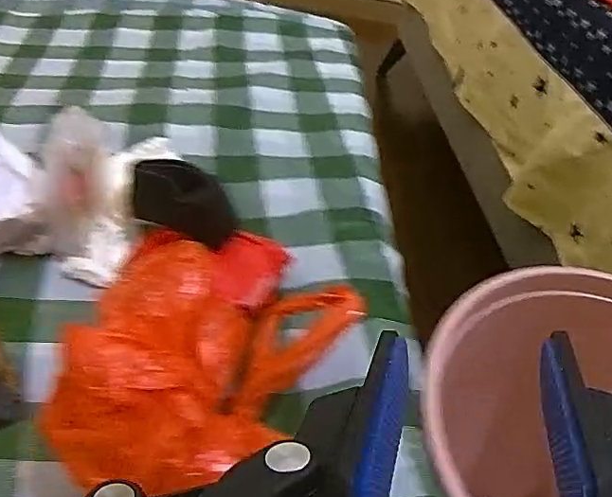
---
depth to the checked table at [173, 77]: 17 inches
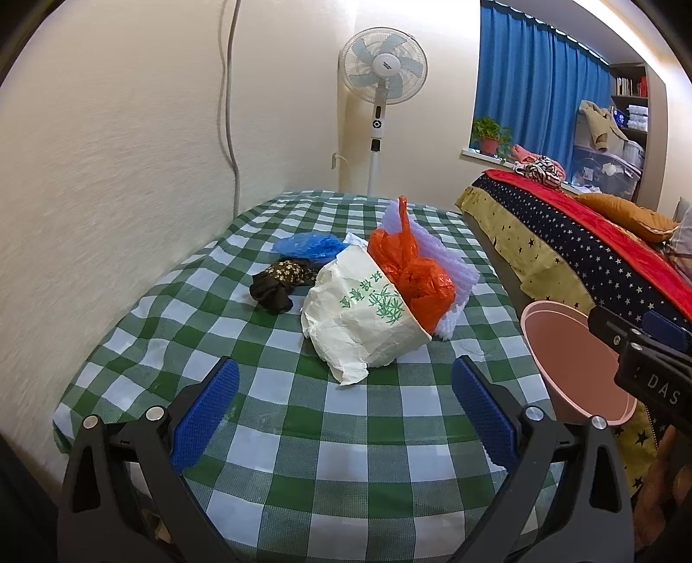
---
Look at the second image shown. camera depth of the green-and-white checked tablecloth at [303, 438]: 6 inches
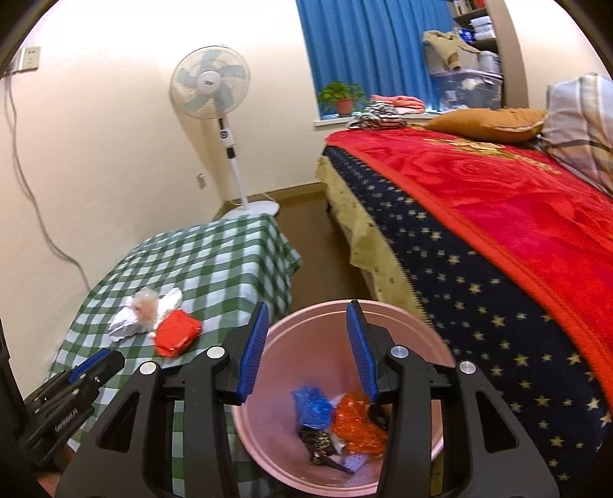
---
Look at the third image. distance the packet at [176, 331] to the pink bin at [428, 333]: 13 inches
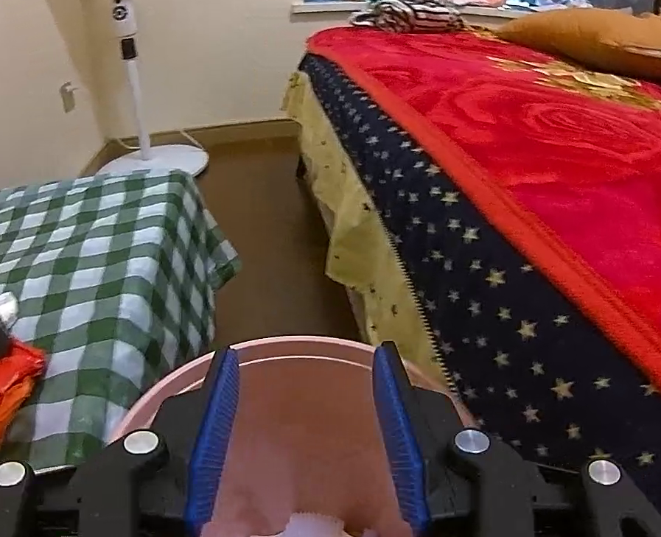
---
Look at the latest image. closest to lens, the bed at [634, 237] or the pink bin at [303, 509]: the bed
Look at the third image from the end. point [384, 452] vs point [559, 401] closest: point [384, 452]
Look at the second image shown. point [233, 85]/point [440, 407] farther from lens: point [233, 85]
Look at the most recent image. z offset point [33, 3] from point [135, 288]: 20 inches
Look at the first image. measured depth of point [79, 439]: 6 inches
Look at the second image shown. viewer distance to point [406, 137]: 56 inches
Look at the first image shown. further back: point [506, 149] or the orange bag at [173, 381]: point [506, 149]
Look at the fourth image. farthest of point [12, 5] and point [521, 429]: point [12, 5]
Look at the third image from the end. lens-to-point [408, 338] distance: 8 inches
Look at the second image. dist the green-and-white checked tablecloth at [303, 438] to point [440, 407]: 4 inches
